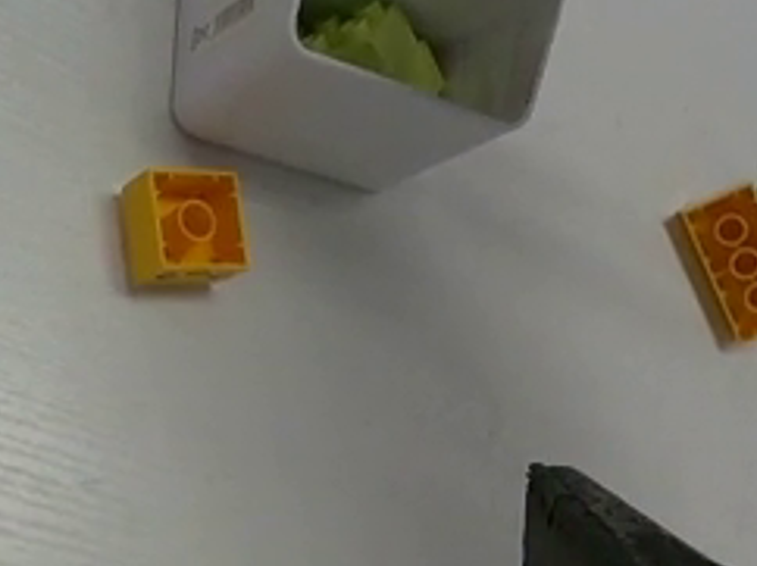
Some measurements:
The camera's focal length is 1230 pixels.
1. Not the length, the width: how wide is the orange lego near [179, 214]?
roughly 3.8 centimeters
